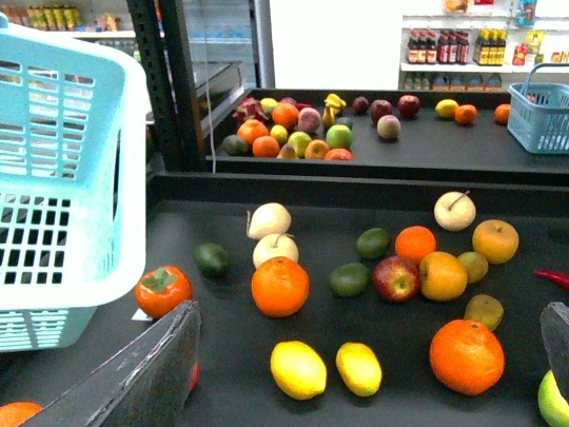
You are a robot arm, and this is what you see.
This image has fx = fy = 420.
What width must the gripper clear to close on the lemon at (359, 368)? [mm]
58
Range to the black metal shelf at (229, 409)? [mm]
572
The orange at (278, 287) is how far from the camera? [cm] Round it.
68
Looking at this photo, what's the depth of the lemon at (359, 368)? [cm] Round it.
58
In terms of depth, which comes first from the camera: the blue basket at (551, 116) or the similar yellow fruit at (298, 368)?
similar yellow fruit
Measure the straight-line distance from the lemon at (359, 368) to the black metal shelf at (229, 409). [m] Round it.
0.19
